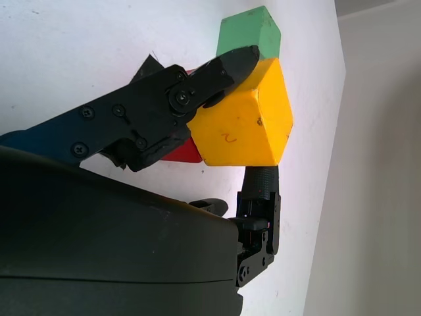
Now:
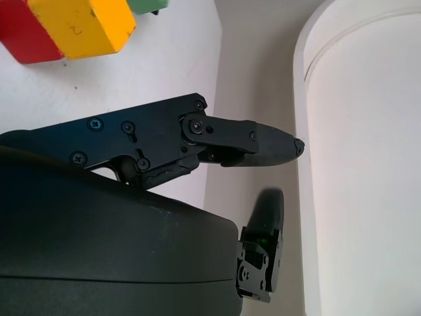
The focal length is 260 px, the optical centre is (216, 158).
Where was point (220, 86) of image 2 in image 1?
[340, 131]
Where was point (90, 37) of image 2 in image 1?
[245, 146]
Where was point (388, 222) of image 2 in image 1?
out of view
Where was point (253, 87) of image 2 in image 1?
[385, 135]
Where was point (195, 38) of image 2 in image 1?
[319, 82]
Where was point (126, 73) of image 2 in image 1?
hidden
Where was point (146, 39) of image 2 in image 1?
hidden
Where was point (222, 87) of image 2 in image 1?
[342, 132]
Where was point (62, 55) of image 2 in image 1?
[202, 160]
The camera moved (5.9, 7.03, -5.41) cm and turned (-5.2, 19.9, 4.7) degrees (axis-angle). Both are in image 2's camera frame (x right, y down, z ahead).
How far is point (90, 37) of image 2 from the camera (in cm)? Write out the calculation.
Match in image 1: (245, 146)
Lens distortion: small
Without the rotation = (245, 146) rotated by (5.2, -19.9, -4.7) degrees = (151, 123)
Shift in y = 123 - 37 = 86 px
Pixels from centre = 123 - 158 = -35 px
Depth = (focal length * move down - pixels from centre * move ahead) / shift = (260 * 7.03 - (-35) * (-5.41)) / 86 = (1827.8 - 189.35) / 86 = 1638.45 / 86 = 19.1 cm
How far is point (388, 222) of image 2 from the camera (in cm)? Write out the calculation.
Match in image 1: out of view, so can't triangulate
Estimated depth ≈ 60.3 cm
